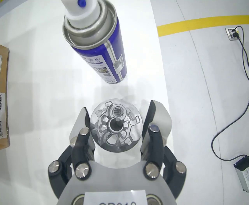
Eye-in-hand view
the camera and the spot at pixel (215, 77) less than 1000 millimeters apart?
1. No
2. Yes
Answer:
2
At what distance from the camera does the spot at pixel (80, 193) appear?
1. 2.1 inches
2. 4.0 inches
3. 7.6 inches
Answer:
1
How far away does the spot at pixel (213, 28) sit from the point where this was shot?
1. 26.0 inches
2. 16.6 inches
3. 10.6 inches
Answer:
1
